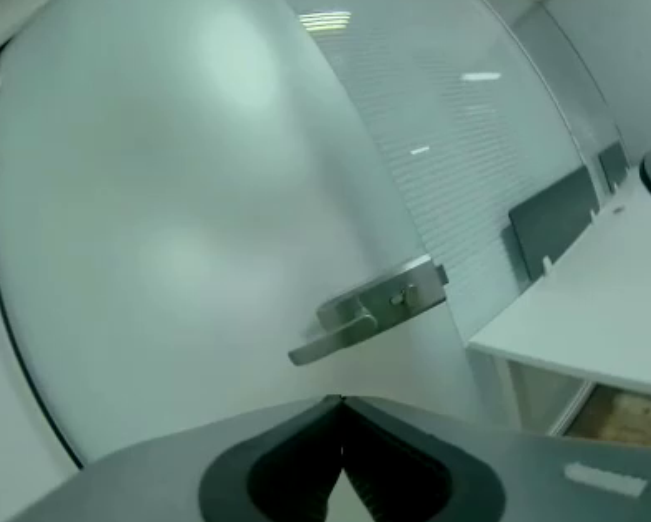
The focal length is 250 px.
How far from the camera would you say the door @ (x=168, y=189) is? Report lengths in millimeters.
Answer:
447 millimeters.
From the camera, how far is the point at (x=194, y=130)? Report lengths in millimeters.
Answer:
469 millimeters.
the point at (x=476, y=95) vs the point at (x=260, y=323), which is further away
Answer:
The point at (x=476, y=95).
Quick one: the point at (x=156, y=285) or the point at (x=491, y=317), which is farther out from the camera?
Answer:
The point at (x=491, y=317).
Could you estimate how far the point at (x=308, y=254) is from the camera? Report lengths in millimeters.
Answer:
508 millimeters.
